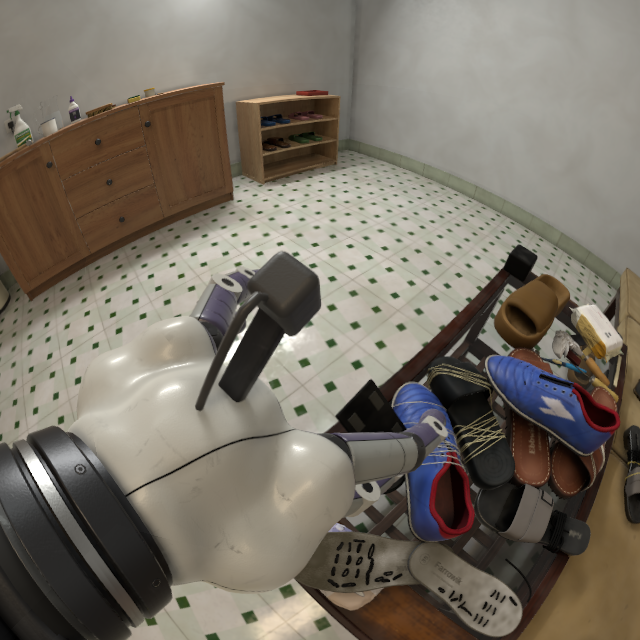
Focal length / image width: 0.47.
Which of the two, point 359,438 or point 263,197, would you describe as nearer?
point 359,438

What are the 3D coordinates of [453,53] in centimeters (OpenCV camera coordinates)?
(97.1, -193.8, 143.1)

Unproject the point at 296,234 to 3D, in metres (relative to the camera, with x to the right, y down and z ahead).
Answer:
(-0.124, -0.451, 1.547)

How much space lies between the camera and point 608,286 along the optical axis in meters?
1.40

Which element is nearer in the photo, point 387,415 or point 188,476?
point 188,476

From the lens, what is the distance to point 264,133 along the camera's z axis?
6.741ft

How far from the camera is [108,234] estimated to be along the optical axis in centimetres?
137.4

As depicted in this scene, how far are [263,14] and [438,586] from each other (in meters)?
2.81

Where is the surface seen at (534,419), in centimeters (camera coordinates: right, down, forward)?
(30.7, 14.2, 34.0)

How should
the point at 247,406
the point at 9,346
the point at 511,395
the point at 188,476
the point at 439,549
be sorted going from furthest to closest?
the point at 9,346
the point at 511,395
the point at 439,549
the point at 247,406
the point at 188,476

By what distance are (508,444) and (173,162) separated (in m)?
1.87

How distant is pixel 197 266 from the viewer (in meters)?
1.36

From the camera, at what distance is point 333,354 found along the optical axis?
102.8 cm

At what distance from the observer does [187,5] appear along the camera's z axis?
102.0 centimetres

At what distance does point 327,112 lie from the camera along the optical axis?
2.09 m

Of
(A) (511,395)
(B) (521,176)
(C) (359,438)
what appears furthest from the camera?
(B) (521,176)

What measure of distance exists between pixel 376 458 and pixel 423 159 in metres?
2.64

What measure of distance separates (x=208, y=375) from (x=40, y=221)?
1782 millimetres

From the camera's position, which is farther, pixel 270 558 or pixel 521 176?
pixel 521 176

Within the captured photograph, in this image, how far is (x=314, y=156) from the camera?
2400mm

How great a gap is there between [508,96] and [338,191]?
1.44 meters

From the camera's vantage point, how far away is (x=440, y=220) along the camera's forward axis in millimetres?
1731

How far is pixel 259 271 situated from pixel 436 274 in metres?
1.39
